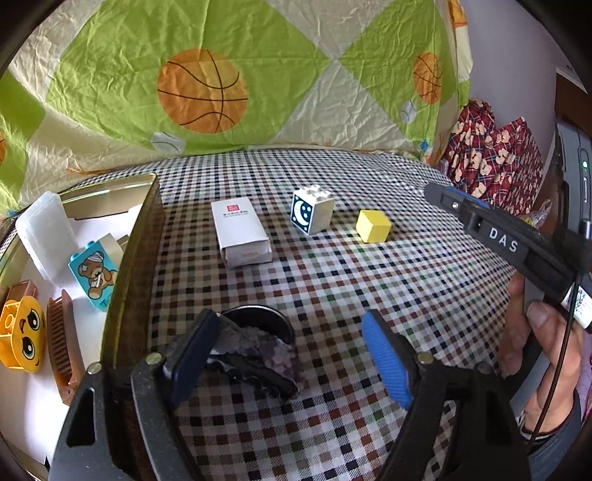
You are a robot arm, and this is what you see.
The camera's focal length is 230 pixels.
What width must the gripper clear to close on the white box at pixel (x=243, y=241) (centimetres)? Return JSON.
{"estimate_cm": 3.9}

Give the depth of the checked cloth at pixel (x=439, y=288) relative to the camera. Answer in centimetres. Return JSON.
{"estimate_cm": 19.5}

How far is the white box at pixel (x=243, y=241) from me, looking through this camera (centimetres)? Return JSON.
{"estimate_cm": 17.6}

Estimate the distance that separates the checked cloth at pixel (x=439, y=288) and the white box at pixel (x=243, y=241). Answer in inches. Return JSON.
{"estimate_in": 7.8}

